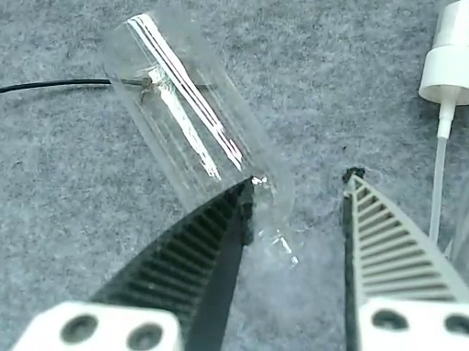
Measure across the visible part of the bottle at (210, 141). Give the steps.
Real size: about 4.8 cm
Endpoints: (163, 170), (253, 116)
Apparent size = sqrt((253 - 163)^2 + (170 - 116)^2) = 105 px
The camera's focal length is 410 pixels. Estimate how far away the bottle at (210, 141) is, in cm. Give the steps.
Distance from the camera = focal length * real size / apparent size = 410 * 4.8 / 105 = 18.7 cm
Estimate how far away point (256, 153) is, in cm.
18.0
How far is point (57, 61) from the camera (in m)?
0.208
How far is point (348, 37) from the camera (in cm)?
18.3
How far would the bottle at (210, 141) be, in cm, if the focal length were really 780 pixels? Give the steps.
Distance from the camera = focal length * real size / apparent size = 780 * 4.8 / 105 = 35.7 cm
